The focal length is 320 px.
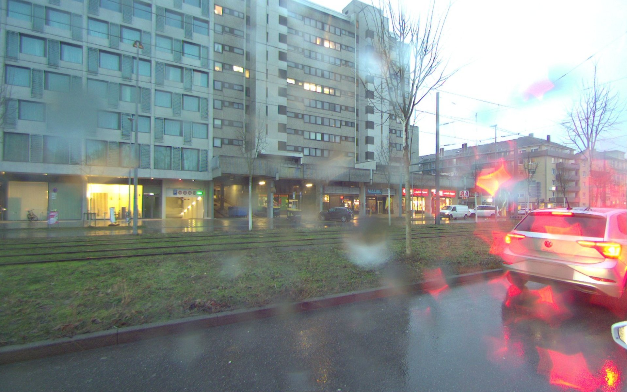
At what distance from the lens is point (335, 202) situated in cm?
5191

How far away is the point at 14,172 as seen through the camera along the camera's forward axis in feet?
96.3

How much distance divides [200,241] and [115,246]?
226 cm

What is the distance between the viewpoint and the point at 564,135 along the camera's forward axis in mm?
12742

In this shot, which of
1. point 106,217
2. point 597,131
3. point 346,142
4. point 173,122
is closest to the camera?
point 597,131

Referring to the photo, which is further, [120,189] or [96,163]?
[120,189]

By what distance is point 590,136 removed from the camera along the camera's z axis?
12587 millimetres

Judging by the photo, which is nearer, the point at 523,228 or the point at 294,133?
the point at 523,228

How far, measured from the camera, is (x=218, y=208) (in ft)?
149

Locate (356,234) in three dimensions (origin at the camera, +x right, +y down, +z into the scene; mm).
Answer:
(1707, 1457, 13455)

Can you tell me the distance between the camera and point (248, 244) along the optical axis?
9.94m

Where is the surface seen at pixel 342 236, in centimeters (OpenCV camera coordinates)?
(100, 140, 1227)

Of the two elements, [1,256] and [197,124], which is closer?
[1,256]

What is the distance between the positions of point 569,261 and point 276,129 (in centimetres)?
4811

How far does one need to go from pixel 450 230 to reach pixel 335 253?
378 inches

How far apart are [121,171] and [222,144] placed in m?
18.3

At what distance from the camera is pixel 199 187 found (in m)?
37.9

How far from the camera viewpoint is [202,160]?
35.8m

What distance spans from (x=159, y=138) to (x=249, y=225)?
22.2 m

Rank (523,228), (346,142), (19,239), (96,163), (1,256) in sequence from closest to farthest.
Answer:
(523,228)
(1,256)
(19,239)
(96,163)
(346,142)

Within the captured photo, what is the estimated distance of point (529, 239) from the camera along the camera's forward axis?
17.1ft

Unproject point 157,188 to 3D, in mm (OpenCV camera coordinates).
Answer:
(-17444, -1049, 35393)

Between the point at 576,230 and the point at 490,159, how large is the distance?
31.5 m
